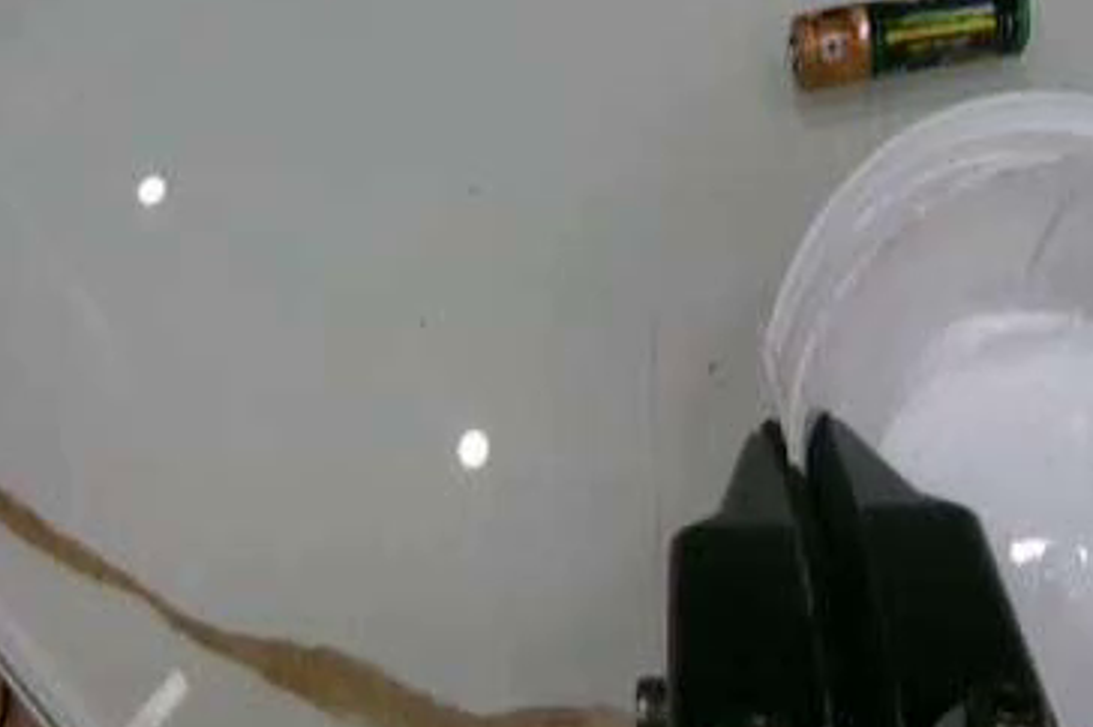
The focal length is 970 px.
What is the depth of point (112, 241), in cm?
16.8
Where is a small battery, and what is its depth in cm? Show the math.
Pixel: (872, 37)
Opposite edges: (791, 54), (1028, 12)
Size in pixels = √((1028 - 791)² + (54 - 12)²) = 241 px
Physical size ≈ 4.3 cm
Distance = focal length × physical size / size in pixels = 970 × 4.3 / 241 = 17.3 cm
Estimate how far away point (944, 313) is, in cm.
15.6
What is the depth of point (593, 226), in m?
0.165
